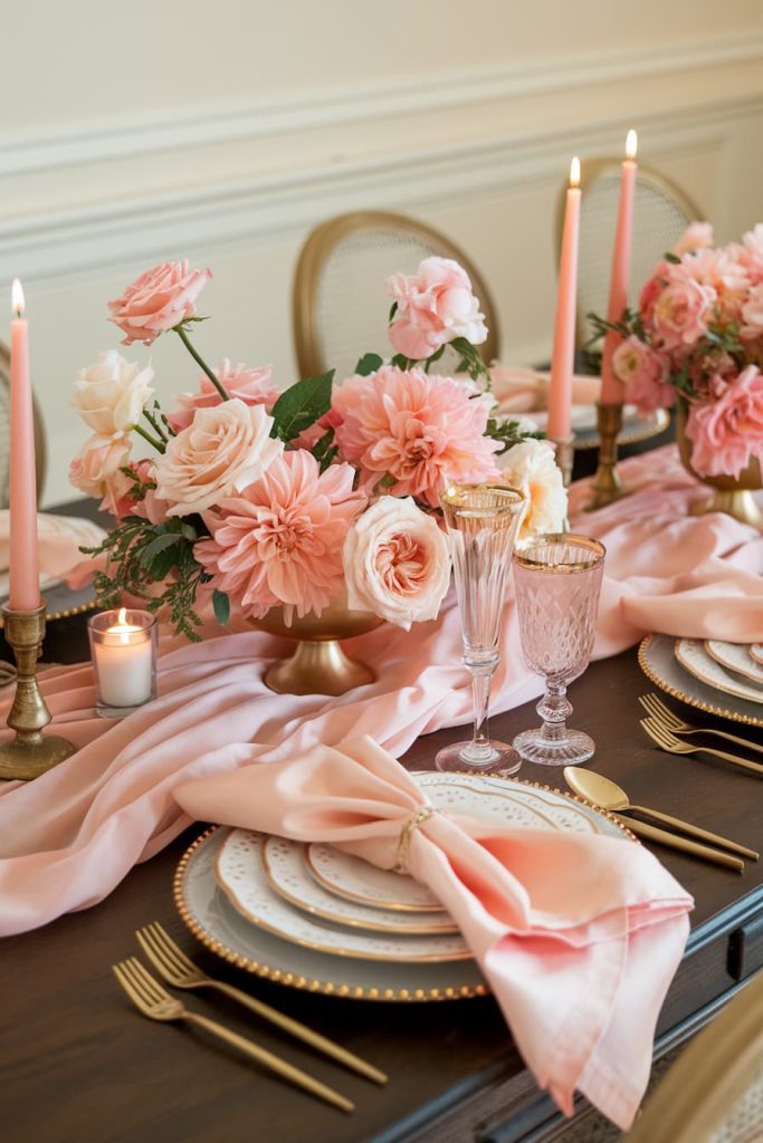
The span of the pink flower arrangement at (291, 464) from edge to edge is 34 cm.
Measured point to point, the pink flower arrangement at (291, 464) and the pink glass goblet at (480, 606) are 19 cm apart.
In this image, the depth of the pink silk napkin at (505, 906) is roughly 144 cm.
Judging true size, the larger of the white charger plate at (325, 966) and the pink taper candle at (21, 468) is the white charger plate.
